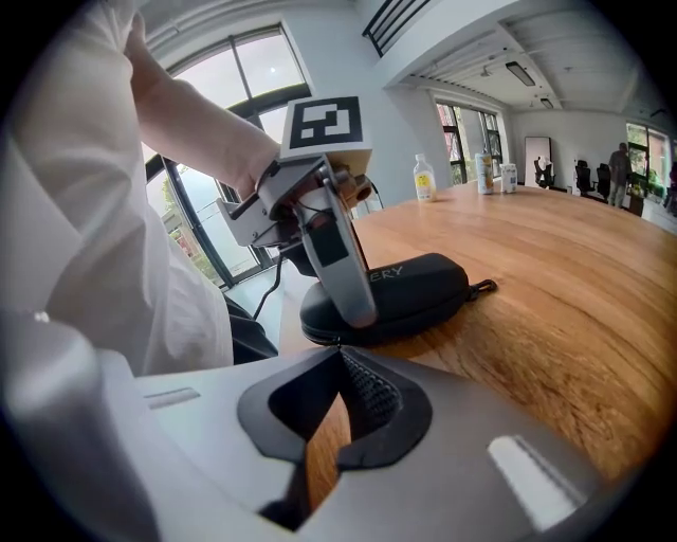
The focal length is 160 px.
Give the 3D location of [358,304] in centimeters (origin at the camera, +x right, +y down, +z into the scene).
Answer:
(1.1, 2.3, 10.2)

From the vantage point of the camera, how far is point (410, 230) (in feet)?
1.14

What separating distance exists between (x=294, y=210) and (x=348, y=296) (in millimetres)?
74

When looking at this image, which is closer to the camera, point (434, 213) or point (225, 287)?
point (434, 213)

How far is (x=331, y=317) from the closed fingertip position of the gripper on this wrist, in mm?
25

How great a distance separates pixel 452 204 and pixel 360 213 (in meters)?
2.21

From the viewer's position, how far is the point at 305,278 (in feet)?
1.00

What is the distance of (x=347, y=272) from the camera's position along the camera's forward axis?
100 mm

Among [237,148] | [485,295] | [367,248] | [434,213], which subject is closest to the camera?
[237,148]

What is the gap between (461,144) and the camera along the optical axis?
257.5 centimetres

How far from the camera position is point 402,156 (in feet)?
7.22

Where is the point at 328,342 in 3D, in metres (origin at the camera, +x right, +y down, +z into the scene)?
(-0.010, 0.062, 0.129)

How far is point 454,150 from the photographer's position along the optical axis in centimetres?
263.1

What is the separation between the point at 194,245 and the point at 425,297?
3.41 m

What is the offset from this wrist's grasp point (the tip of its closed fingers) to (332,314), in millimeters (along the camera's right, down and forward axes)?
(0, -16, 20)

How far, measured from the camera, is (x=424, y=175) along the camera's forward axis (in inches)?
18.28

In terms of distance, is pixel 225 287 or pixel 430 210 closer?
pixel 430 210

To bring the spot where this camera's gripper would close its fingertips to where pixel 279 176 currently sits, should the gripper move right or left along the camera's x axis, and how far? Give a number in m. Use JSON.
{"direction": "left", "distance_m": 0.034}

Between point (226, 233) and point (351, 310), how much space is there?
3016 mm

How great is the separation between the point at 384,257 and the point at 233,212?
0.774 ft

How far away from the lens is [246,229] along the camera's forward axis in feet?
0.43

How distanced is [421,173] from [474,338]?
0.55 meters

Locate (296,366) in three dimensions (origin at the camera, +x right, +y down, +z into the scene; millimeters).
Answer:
(-23, 50, 74)

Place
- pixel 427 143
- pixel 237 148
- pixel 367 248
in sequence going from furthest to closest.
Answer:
pixel 427 143, pixel 367 248, pixel 237 148

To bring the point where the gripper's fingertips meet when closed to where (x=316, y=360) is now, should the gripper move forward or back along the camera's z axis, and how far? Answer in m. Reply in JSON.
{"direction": "back", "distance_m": 0.023}

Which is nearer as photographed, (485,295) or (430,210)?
(485,295)

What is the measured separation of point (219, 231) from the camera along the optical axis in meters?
2.29
